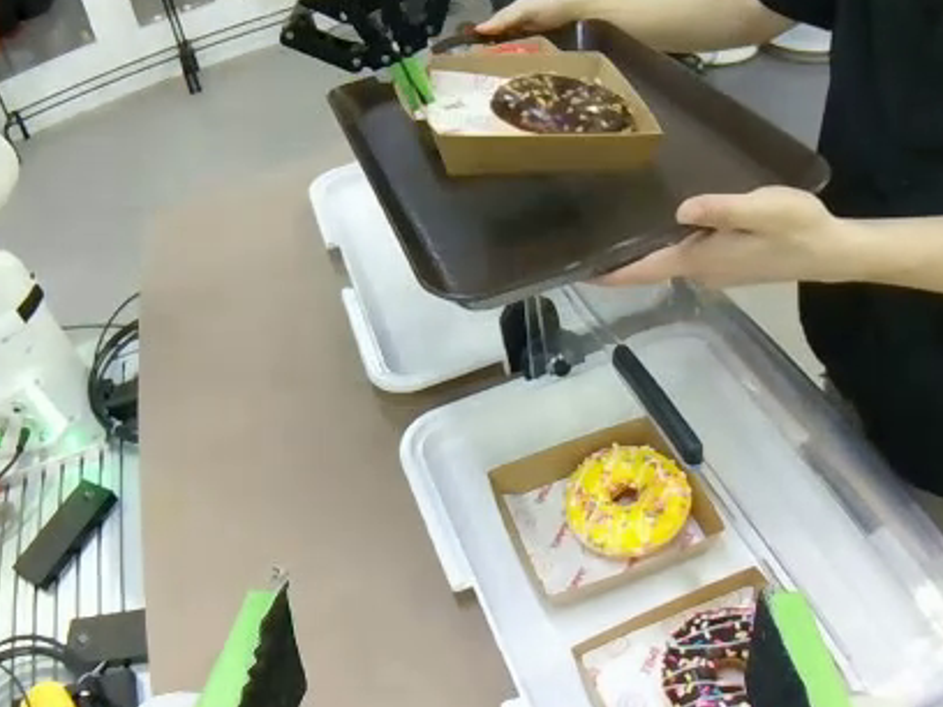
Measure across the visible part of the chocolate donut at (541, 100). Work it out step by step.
True size ≈ 8.9 cm
Opposite edges: (491, 103), (627, 103)
Size in the image = 627 - 491 = 136 px
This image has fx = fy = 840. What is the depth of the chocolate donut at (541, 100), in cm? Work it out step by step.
Distance from the camera = focal length · true size / size in the image = 840 · 8.9 / 136 = 55.0 cm
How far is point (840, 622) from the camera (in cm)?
52.3
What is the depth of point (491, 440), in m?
0.70
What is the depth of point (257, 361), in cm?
85.4
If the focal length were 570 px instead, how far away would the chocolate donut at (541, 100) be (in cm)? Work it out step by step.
Distance from the camera = focal length · true size / size in the image = 570 · 8.9 / 136 = 37.3 cm
